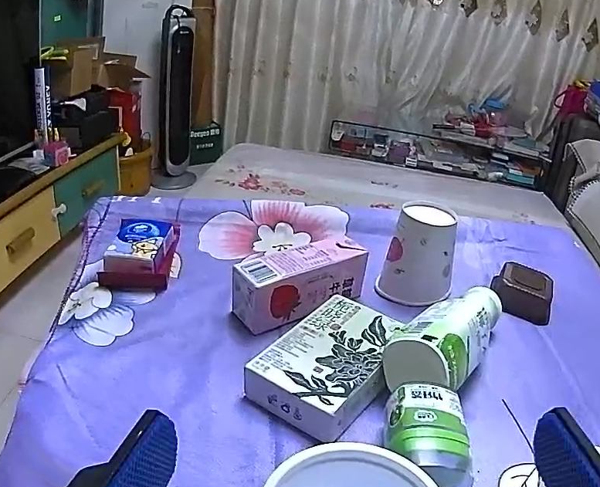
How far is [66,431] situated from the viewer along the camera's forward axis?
0.277 m

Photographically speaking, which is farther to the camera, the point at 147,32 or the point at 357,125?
the point at 357,125

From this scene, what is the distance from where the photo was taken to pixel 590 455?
7.6cm

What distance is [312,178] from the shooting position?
2.274 meters

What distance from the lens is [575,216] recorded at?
1.959 metres

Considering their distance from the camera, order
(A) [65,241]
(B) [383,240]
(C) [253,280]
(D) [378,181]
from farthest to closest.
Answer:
1. (D) [378,181]
2. (A) [65,241]
3. (B) [383,240]
4. (C) [253,280]

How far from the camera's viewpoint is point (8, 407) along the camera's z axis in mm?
1104

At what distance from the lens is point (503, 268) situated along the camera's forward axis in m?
0.474

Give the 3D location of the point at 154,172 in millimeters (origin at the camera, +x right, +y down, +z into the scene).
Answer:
(-813, -402, 2542)

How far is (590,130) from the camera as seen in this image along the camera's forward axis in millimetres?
2094

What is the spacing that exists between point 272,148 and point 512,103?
1.521 metres

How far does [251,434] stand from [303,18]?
9.125 ft

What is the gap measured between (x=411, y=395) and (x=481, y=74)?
112.69 inches

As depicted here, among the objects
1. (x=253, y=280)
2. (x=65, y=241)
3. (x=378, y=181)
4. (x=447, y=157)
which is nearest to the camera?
(x=253, y=280)

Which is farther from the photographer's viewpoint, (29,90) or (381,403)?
(29,90)

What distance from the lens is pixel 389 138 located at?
2.688 m

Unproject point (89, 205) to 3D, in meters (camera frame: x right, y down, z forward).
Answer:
(-0.919, -0.180, 1.934)

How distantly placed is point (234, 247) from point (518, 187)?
235.4 cm

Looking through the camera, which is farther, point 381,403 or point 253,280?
point 253,280

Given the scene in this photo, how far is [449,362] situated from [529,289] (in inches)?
7.71

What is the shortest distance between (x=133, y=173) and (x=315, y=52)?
1300 mm

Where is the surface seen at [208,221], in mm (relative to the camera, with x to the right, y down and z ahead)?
(-104, -25, 530)

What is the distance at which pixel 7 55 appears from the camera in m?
1.542
